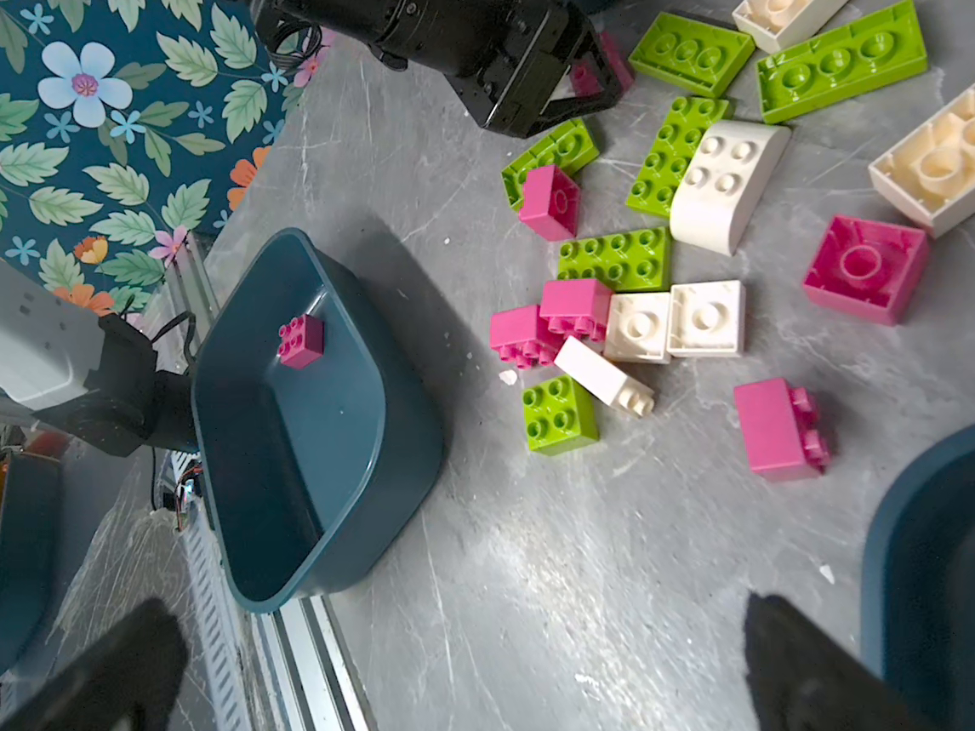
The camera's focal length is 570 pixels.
Q: Which side of the pink lego at [784, 442] do I nudge, left or right, so it ends up farther from the middle of the image?
A: left
Q: Should a stitched panorama frame go on the left or right edge to reveal more space on the side of the gripper opposite the pink lego at [784, 442]?
A: left
